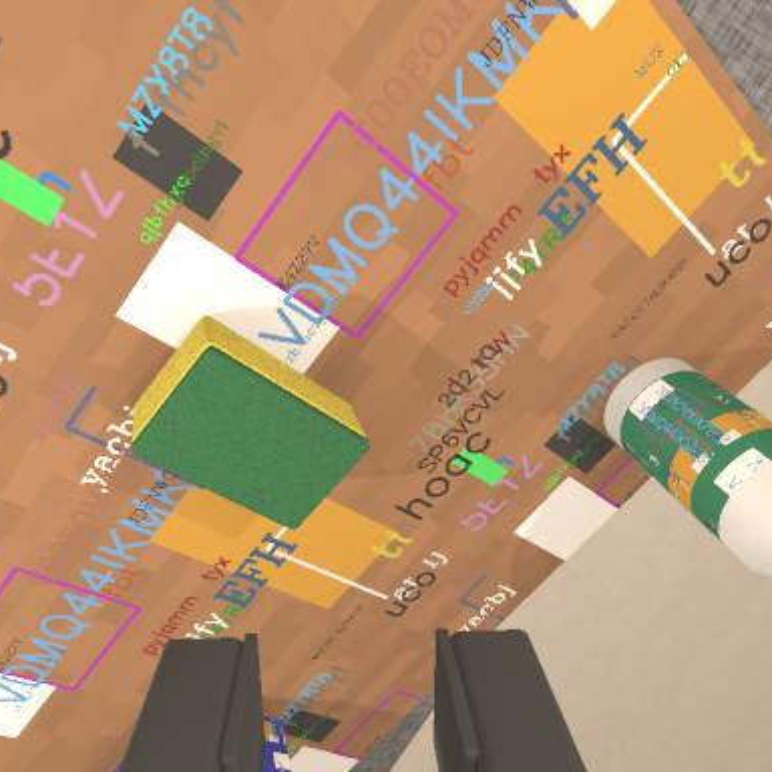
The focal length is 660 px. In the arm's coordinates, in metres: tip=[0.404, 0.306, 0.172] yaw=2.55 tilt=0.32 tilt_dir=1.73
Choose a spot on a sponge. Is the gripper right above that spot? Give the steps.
Sponge: pixel (246, 427)
Going straight down, the gripper lands at: (229, 264)
Offset right in the image ≈ -0.003 m
Offset up in the image ≈ -0.057 m
Image right, in the arm's axes = (cos(yaw), sin(yaw)) = (cos(2.55), sin(2.55)) = (-0.830, 0.558)
Image up, in the arm's axes = (-sin(yaw), cos(yaw)) = (-0.558, -0.830)
Move = offset right × image right + offset up × image up = -0.003 × (-0.830, 0.558) + (-0.057) × (-0.558, -0.830) = (0.034, 0.046) m
New position = tip + move = (0.404, 0.306) + (0.034, 0.046) = (0.438, 0.352) m
Length of the move = √(0.034² + 0.046²) = 0.057 m
Lined up (within 0.02 m)? 0.057 ≥ 0.02, so no
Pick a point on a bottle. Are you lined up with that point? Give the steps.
Bottle: pixel (740, 477)
Going straight down, the gripper lands at: (229, 264)
Offset right in the image ≈ 0.203 m
Offset up in the image ≈ -0.087 m
Image right, in the arm's axes = (cos(yaw), sin(yaw)) = (cos(2.55), sin(2.55)) = (-0.830, 0.558)
Image up, in the arm's axes = (-sin(yaw), cos(yaw)) = (-0.558, -0.830)
Move = offset right × image right + offset up × image up = 0.203 × (-0.830, 0.558) + (-0.087) × (-0.558, -0.830) = (-0.120, 0.185) m
New position = tip + move = (0.404, 0.306) + (-0.120, 0.185) = (0.284, 0.491) m
Length of the move = √((-0.120)² + 0.185²) = 0.221 m
Lined up (within 0.02 m)? 0.221 ≥ 0.02, so no
